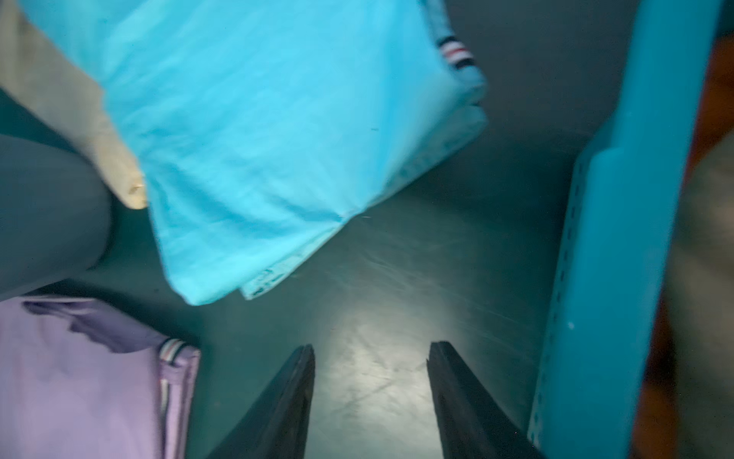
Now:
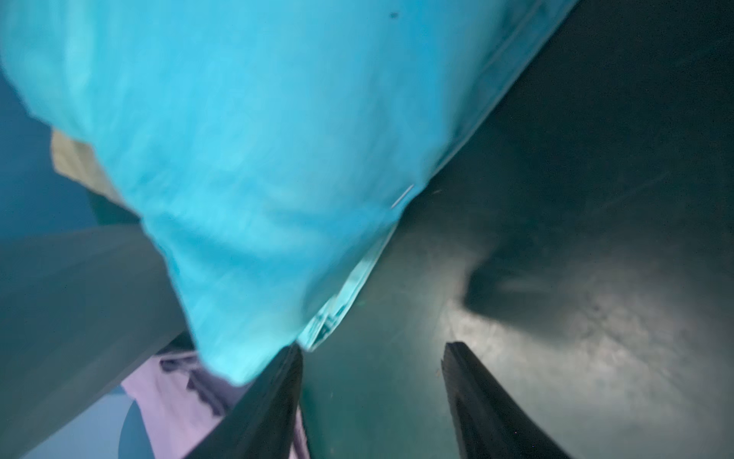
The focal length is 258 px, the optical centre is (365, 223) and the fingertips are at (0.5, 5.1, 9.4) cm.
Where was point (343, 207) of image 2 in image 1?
[317, 207]
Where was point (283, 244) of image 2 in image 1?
[268, 215]
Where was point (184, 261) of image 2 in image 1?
[181, 203]
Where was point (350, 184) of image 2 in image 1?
[322, 196]
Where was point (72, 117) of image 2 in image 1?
[89, 58]
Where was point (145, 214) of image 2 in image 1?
[149, 158]
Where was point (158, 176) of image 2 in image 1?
[176, 136]
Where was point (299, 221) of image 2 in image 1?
[286, 206]
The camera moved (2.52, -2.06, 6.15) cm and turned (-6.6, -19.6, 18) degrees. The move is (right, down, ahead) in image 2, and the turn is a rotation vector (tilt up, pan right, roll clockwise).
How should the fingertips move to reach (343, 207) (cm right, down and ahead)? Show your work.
Match in image 1: (317, 207)
Lens distortion: small
With the camera's turn undone = (317, 207) rotated by (6.6, 19.6, -18) degrees = (397, 179)
Parallax in x = 397 - 343 = 54 px
Pixels from centre = 397 - 365 = 32 px
Depth = (focal length * move right - pixels from centre * move ahead) / parallax = (258 * 2.52 - 32 * 6.15) / 54 = (650.16 - 196.8) / 54 = 453.36 / 54 = 8.4 cm
Right of the camera = (x - centre x) * depth / focal length = (343 - 365) * 8.4 / 258 = -0.7 cm
Down from the camera = (y - centre y) * depth / focal length = (207 - 223) * 8.4 / 258 = -0.5 cm
From the fingertips = (right, down, depth) - fingertips = (-0.7, -0.5, 8.4) - (0.5, 5.1, 9.4) = (-1.2, -5.6, -1.0) cm
Would the fingertips close on that exact spot? no
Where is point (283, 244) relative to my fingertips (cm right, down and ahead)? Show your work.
Match in image 1: (268, 215)
Lens distortion: small
With the camera's turn undone = (268, 215) rotated by (6.6, 19.6, -18) degrees = (357, 202)
Parallax in x = 357 - 283 = 74 px
Pixels from centre = 357 - 365 = -8 px
Depth = (focal length * move right - pixels from centre * move ahead) / parallax = (258 * 2.52 - (-8) * 6.15) / 74 = (650.16 - (-49.2)) / 74 = 699.36 / 74 = 9.5 cm
Right of the camera = (x - centre x) * depth / focal length = (283 - 365) * 9.5 / 258 = -3.0 cm
Down from the camera = (y - centre y) * depth / focal length = (244 - 223) * 9.5 / 258 = 0.8 cm
From the fingertips = (right, down, depth) - fingertips = (-3.0, 0.8, 9.5) - (0.5, 5.1, 9.4) = (-3.5, -4.3, 0.1) cm
Would the fingertips close on that exact spot? no
